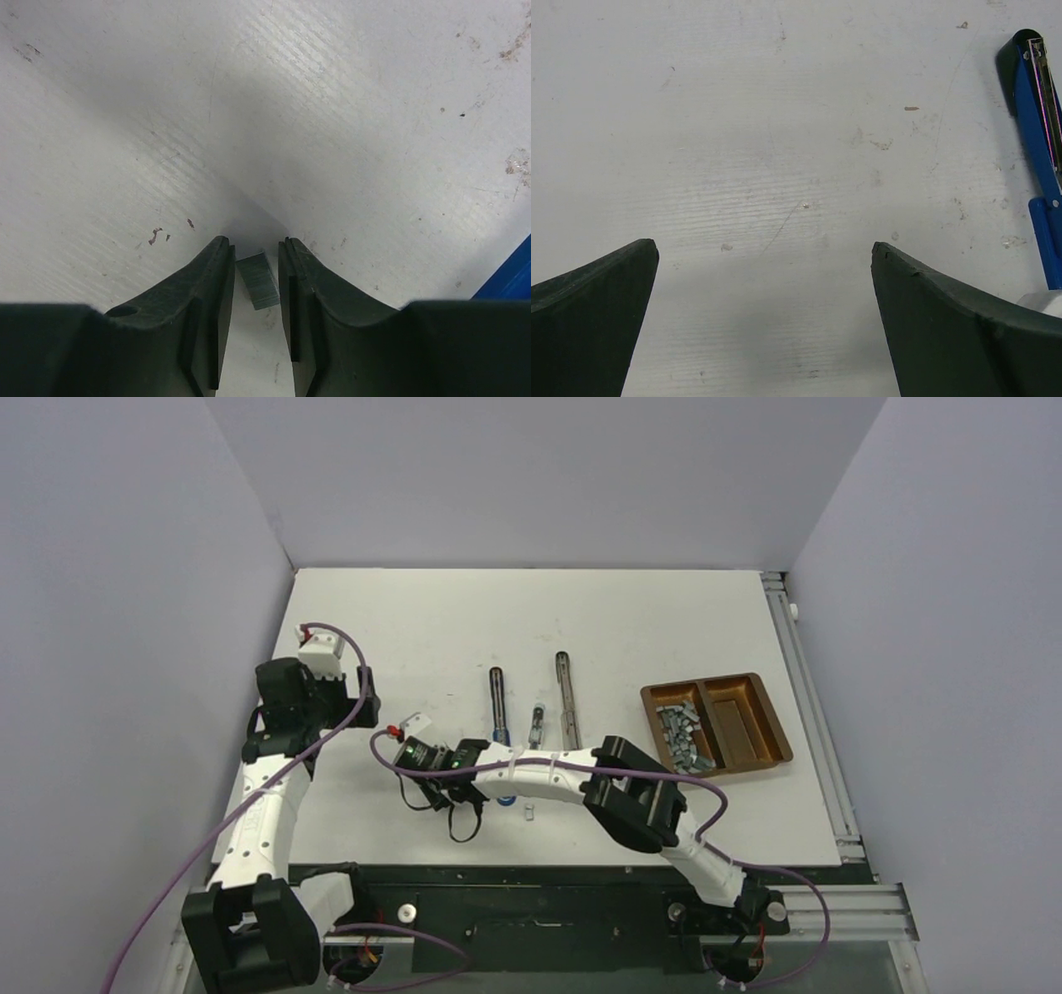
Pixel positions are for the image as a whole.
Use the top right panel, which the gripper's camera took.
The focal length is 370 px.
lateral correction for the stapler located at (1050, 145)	right
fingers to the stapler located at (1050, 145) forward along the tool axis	14.0 cm
